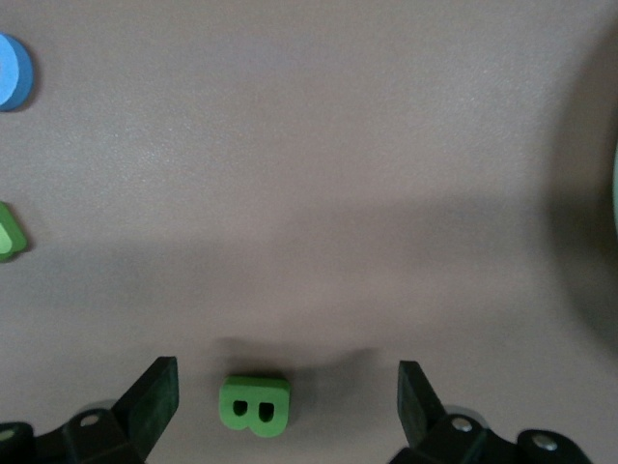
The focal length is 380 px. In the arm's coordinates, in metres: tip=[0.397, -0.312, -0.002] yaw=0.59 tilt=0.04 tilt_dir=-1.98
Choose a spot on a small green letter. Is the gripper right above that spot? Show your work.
Small green letter: at (254, 403)
Going straight down, the gripper lands at: (288, 377)
Gap right in the image ≈ -0.015 m
Gap up in the image ≈ -0.008 m
Image right, in the arm's axes = (cos(yaw), sin(yaw)) = (cos(0.59), sin(0.59)) = (0.831, 0.556)
Image up, in the arm's axes = (-sin(yaw), cos(yaw)) = (-0.556, 0.831)
Move = gap right · image right + gap up · image up = -0.015 · (0.831, 0.556) + (-0.008) · (-0.556, 0.831) = (-0.008, -0.015) m
Goal = tip + move = (0.397, -0.312) + (-0.008, -0.015) = (0.389, -0.327) m
Length of the move = √((-0.008)² + (-0.015)²) = 0.017 m
Lined up (within 0.02 m)? 0.017 < 0.02, so yes
